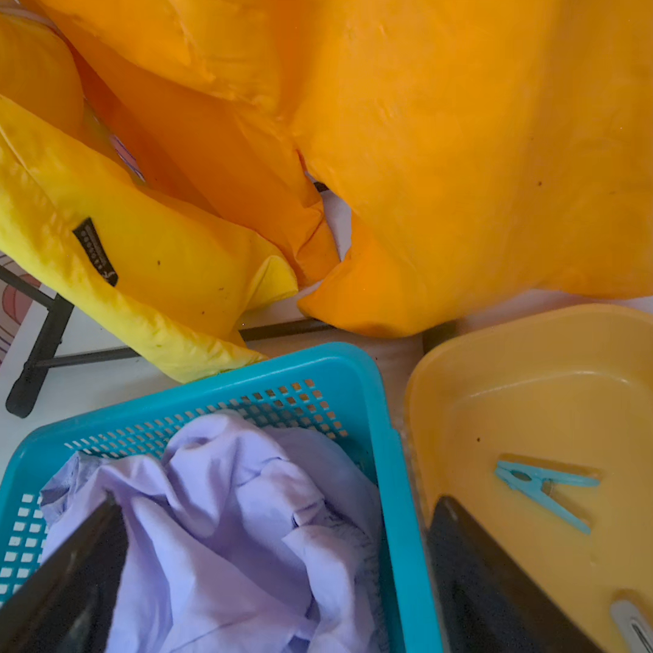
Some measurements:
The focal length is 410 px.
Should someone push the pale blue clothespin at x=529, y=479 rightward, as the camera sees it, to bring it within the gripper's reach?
no

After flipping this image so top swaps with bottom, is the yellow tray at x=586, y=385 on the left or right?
right

